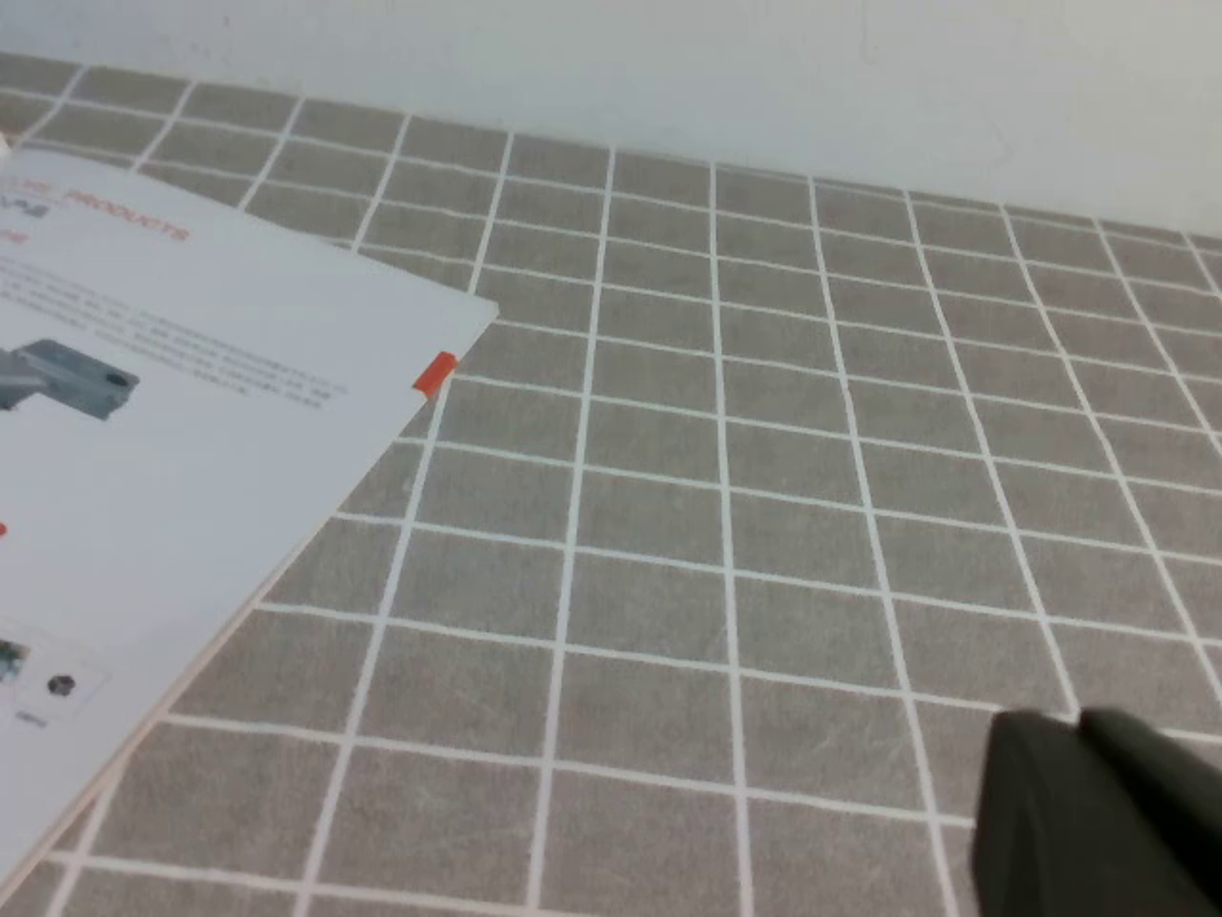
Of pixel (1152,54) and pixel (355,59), pixel (1152,54) is higher.
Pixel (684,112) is 21 millimetres above the work surface.
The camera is 235 millimetres above the work surface.
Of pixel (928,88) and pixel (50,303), pixel (928,88) is higher.
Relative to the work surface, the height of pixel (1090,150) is 34 millimetres.
